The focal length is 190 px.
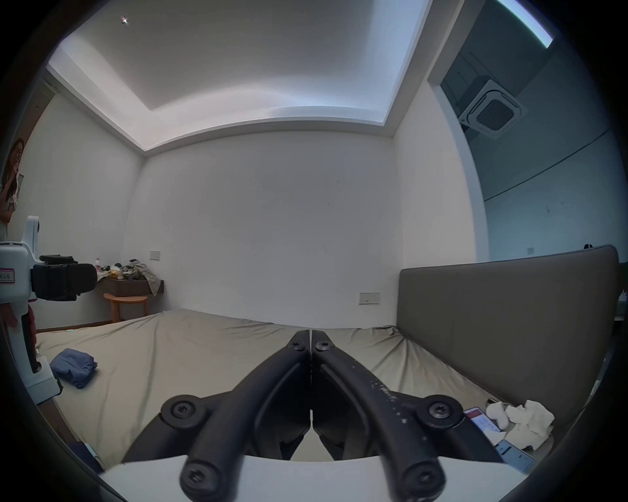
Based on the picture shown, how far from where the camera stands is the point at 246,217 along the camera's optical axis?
1561mm

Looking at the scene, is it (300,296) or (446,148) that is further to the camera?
(300,296)

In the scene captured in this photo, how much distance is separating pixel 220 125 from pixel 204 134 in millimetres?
231

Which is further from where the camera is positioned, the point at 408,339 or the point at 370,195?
the point at 370,195

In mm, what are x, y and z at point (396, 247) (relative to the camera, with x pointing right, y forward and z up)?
(713, 1516, 35)

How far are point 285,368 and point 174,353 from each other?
993mm

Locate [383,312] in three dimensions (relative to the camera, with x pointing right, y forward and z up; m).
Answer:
(0.585, 1.454, -0.521)

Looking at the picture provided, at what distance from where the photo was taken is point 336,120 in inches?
60.00

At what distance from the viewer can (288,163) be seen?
5.311 feet

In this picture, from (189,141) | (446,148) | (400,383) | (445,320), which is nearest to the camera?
(400,383)

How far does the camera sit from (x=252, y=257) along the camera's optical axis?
152.1cm

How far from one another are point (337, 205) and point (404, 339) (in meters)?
1.193

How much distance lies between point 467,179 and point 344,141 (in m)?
1.293

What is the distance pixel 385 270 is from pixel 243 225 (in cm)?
129.0

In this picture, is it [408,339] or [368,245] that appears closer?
[408,339]

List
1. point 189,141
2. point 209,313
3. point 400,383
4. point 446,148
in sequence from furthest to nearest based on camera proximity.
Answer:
1. point 189,141
2. point 209,313
3. point 446,148
4. point 400,383

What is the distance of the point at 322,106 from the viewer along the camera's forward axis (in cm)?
163.1

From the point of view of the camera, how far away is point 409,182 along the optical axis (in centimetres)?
136.9

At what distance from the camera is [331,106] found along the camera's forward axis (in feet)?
5.344

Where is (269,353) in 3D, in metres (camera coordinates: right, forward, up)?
(-0.242, 0.897, -0.553)

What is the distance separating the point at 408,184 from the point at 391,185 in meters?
0.217

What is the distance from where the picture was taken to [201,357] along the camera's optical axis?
69.9cm

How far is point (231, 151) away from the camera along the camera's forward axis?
64.98 inches
